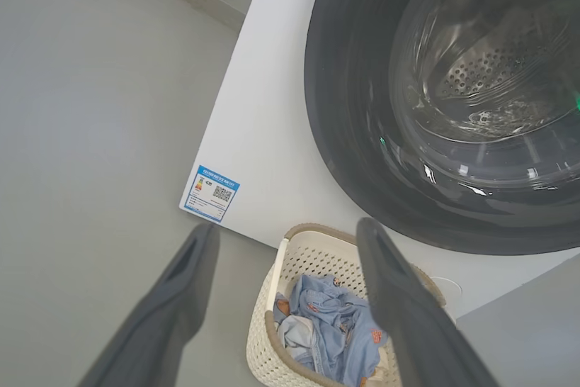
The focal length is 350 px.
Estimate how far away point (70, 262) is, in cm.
44.8
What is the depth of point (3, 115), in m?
0.535
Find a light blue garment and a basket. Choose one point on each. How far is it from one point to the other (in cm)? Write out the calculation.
Light blue garment: at (349, 335), depth ≈ 47.9 cm
Basket: at (317, 250), depth ≈ 54.1 cm
Gap across the image ≈ 11.0 cm
Depth gap = 54.1 - 47.9 = 6.2 cm
Straight-line distance = √(gap across the image² + depth gap²) = √(11.0² + 6.2²) = 12.6 cm
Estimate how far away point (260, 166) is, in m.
0.474
